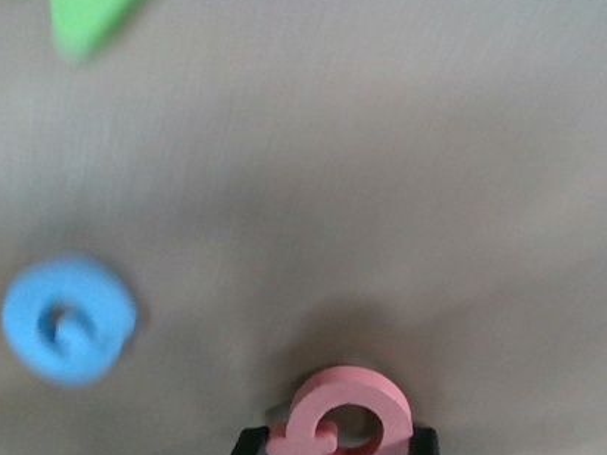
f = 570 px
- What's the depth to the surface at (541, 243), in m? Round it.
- Somewhere near 0.13 m.
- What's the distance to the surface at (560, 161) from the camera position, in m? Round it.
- The surface at (560, 161) sits about 0.13 m away.
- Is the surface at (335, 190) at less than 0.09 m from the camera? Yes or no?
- no
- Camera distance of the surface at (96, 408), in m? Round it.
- I'd estimate 0.17 m.
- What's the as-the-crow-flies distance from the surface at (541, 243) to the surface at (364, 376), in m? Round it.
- Somewhere around 0.06 m.
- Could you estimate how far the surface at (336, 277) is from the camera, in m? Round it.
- The surface at (336, 277) sits about 0.15 m away.
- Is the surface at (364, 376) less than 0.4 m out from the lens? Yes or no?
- yes
